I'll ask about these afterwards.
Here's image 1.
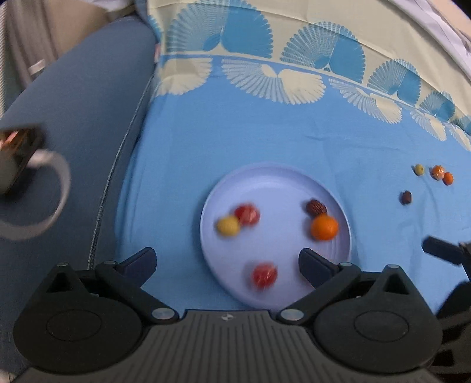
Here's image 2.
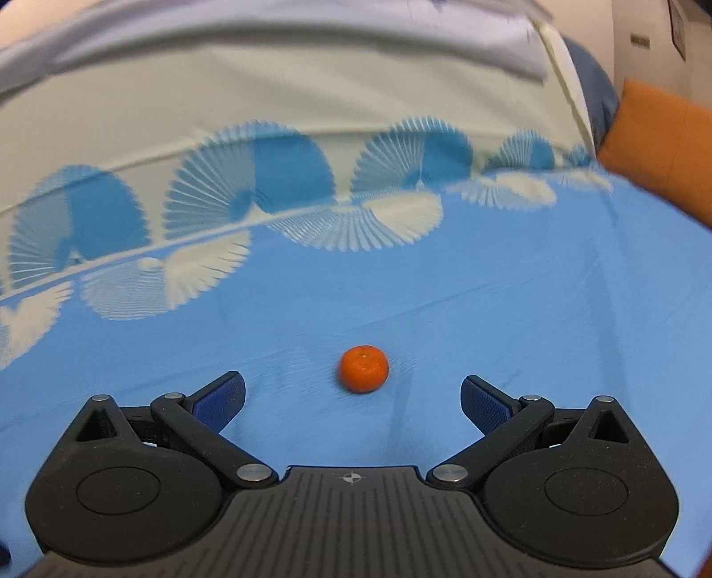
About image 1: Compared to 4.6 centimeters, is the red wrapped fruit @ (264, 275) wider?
No.
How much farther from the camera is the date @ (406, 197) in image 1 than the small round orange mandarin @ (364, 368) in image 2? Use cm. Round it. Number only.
9
